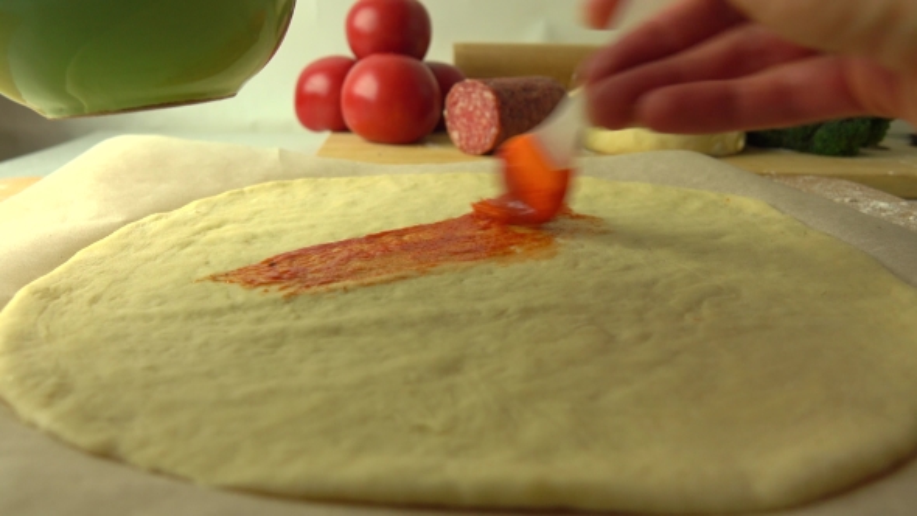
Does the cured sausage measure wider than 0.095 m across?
No
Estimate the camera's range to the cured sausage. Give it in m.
0.787 m
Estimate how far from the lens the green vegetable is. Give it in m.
0.813 m
